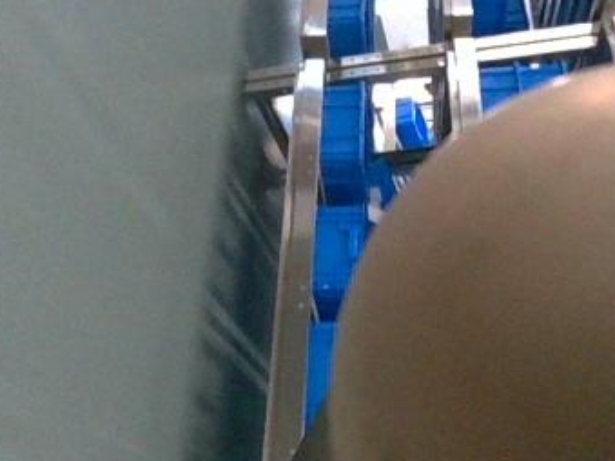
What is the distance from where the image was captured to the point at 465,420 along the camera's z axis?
0.07 m

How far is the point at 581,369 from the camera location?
6.3 centimetres

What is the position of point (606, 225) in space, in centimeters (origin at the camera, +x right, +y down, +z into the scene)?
(2.8, 0.0, 6.7)

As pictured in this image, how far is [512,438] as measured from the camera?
6.6cm

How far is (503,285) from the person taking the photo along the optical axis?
0.225ft

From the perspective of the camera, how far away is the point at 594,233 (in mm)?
67

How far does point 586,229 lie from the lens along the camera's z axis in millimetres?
67

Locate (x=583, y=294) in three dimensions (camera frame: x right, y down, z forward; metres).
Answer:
(0.025, 0.006, 0.065)

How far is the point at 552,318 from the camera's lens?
0.214 ft

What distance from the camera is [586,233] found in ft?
0.22

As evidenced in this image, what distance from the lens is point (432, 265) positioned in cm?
7.5
